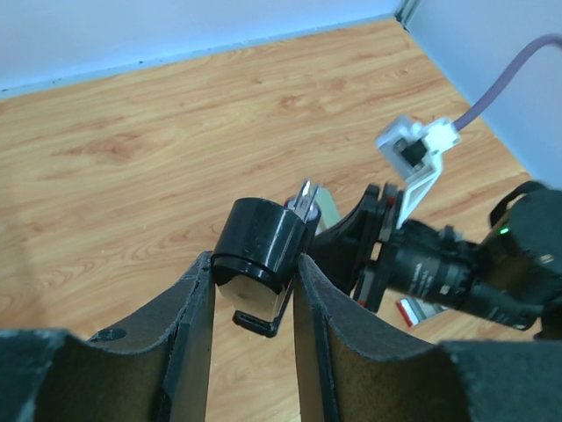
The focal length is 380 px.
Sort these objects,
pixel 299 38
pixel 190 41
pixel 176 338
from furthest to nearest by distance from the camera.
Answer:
pixel 299 38
pixel 190 41
pixel 176 338

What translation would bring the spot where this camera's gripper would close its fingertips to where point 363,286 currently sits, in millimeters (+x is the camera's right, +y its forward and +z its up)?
(75, 157, -41)

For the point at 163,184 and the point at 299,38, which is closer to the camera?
the point at 163,184

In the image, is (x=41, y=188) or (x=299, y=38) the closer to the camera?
(x=41, y=188)

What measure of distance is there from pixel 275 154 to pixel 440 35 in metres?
0.526

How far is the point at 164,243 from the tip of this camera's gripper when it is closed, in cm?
40.3

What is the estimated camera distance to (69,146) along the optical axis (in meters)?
0.559

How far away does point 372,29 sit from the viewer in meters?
0.848

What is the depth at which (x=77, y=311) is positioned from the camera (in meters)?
0.455

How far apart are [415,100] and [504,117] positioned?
0.197 meters

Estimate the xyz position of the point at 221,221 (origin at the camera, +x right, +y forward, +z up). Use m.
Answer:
(-0.088, 0.554, -0.016)

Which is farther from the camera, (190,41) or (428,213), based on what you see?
(190,41)

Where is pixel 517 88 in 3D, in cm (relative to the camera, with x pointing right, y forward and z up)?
(45.8, 76.1, 23.8)

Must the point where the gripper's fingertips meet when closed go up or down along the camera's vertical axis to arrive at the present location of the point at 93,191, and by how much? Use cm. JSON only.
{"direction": "up", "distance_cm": 4.7}

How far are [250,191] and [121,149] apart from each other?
21.1 cm

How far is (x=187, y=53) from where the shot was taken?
70.3cm

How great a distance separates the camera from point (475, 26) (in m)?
0.792

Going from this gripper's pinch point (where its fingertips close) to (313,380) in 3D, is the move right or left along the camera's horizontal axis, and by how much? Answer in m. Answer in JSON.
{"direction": "right", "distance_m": 0.018}

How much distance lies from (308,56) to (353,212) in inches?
21.27

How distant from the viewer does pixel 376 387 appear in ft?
0.168

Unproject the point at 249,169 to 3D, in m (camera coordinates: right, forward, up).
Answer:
(-0.051, 0.608, 0.067)

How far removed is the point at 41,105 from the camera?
581 millimetres

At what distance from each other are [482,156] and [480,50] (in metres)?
0.238

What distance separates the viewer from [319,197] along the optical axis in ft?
1.803

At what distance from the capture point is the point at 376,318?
8.8 cm

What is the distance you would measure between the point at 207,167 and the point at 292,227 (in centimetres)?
48.9

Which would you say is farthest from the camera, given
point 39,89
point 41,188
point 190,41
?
point 190,41
